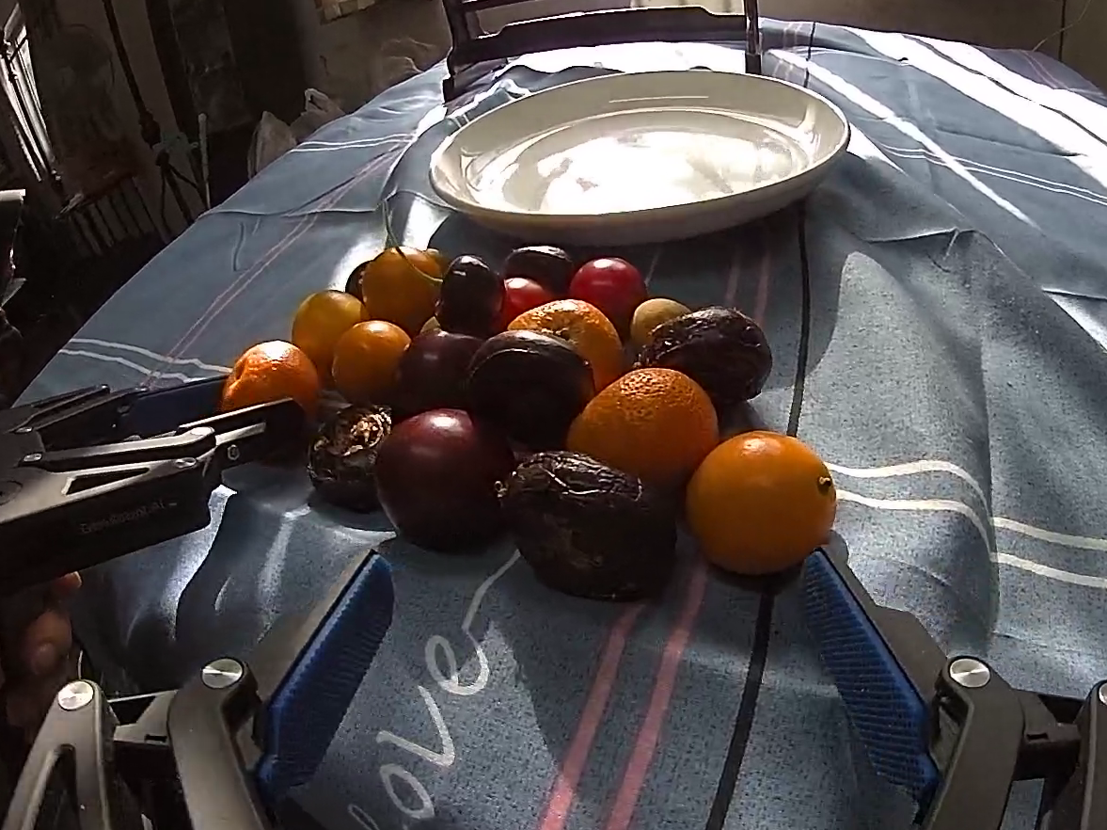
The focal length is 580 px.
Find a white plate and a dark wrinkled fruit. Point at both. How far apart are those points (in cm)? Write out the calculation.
White plate: pixel (629, 158), depth ≈ 35.5 cm
Dark wrinkled fruit: pixel (593, 532), depth ≈ 13.3 cm
Offset across the image ≈ 18.8 cm
Depth offset = 35.5 − 13.3 = 22.2 cm
Total distance = √(offset across the image² + depth offset²) = √(18.8² + 22.2²) = 29.1 cm
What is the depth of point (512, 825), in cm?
10.2
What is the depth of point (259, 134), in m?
1.13
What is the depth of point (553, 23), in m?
0.58
